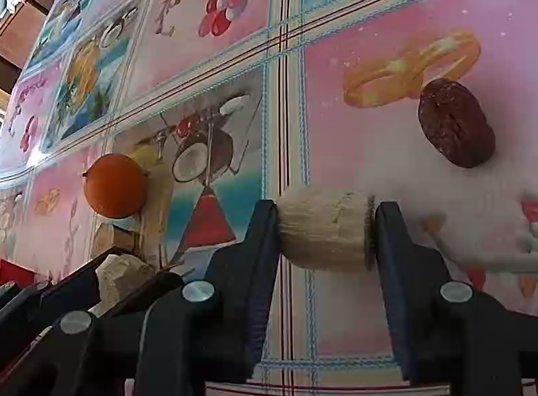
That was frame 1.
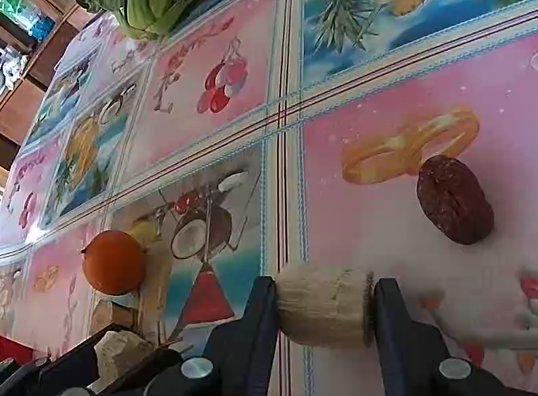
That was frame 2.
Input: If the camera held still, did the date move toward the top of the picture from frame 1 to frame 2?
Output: No
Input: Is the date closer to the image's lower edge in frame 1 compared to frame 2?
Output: No
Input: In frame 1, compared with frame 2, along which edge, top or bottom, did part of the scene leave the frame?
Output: Top
